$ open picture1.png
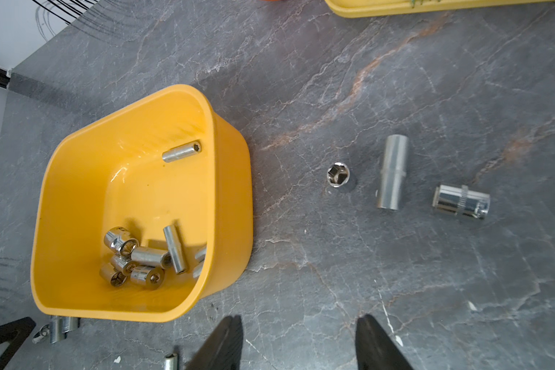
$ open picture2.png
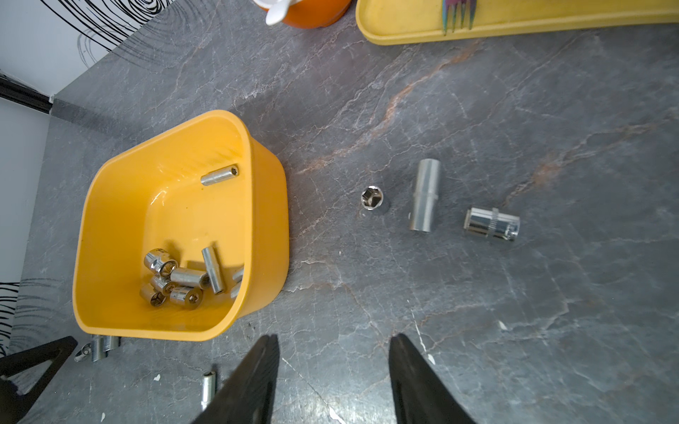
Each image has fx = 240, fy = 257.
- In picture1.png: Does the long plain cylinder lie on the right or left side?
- left
